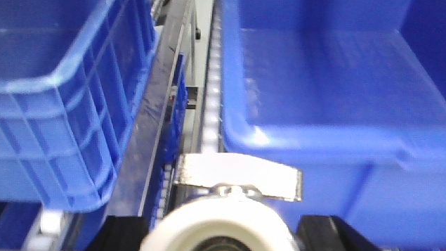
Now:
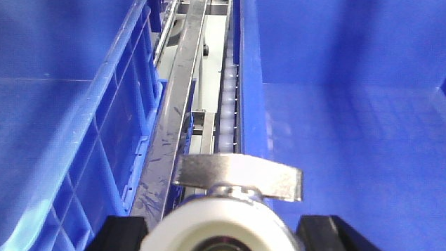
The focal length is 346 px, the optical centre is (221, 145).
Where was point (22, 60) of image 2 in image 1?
[32, 11]
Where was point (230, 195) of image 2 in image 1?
moved
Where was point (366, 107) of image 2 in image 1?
[336, 43]
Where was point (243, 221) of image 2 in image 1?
moved
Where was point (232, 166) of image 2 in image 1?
moved
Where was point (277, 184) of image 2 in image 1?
moved
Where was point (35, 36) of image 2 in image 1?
out of view
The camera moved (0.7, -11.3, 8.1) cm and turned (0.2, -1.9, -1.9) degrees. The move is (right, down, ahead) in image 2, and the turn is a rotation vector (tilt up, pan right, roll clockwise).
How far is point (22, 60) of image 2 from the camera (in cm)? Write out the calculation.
In image 1: (32, 11)
Lens distortion: small
Without the rotation = (32, 11) rotated by (-0.2, 1.9, 1.9) degrees = (51, 9)
Shift in y = 9 - 60 = -51 px
Pixels from centre = 9 - 145 = -136 px
Depth = (focal length * move down - pixels from centre * move ahead) / shift = (346 * (-11.3) - (-136) * 8.1) / (-51) = (-3909.8 - (-1101.6)) / (-51) = -2808.2 / (-51) = 55.1 cm
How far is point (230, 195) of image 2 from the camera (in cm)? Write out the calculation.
In image 1: it moved, so can't triangulate
Depth by eye: about 9.4 cm
